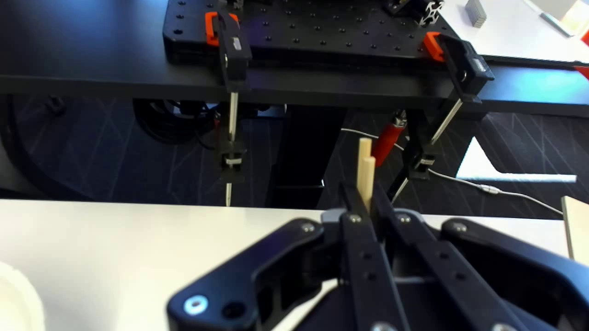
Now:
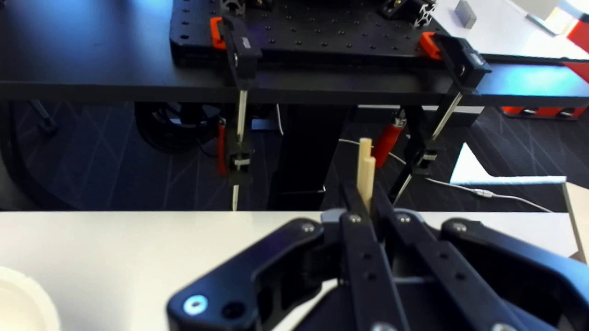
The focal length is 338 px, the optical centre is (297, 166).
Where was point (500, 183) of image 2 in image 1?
[507, 179]
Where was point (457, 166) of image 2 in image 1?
[464, 161]
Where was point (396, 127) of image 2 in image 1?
[397, 127]
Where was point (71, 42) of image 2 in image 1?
[63, 34]
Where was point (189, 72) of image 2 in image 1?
[182, 69]
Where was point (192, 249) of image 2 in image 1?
[183, 245]
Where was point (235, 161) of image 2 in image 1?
[227, 160]
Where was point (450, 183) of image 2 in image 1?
[456, 177]
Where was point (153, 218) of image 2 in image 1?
[145, 212]
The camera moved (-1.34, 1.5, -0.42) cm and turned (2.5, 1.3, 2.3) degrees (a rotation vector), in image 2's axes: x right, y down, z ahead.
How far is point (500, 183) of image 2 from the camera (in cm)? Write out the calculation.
Match in image 1: (507, 179)
Lens distortion: small
Corrected for the turn = (507, 179) rotated by (-2.5, -1.3, -2.3) degrees = (498, 185)
Disparity in x = 498 - 500 = -2 px, too small to triangulate
Depth ≈ 161.5 cm
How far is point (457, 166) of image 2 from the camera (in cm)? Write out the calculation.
Match in image 1: (464, 161)
Lens distortion: small
Corrected for the turn = (464, 161) rotated by (-2.5, -1.3, -2.3) degrees = (455, 169)
Disparity in y = 169 - 166 = 3 px, too small to triangulate
Depth ≈ 164.1 cm
